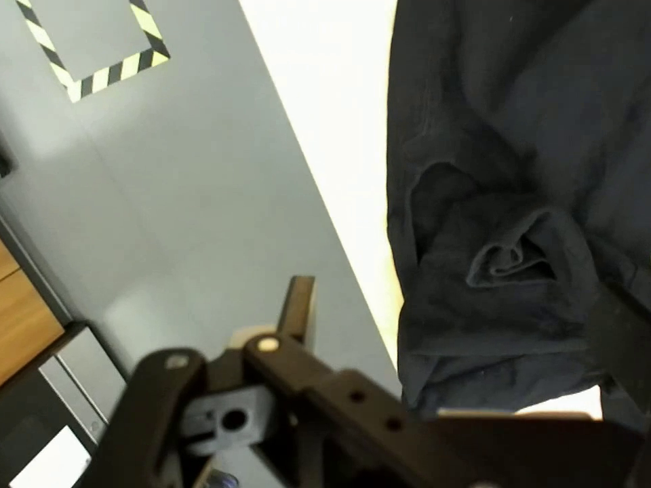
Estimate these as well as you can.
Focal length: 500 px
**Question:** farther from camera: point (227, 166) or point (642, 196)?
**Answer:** point (227, 166)

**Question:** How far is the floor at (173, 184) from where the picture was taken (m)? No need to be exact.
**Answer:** 1.8m

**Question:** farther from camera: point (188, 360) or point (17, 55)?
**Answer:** point (17, 55)

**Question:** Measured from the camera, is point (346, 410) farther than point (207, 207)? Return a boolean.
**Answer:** false

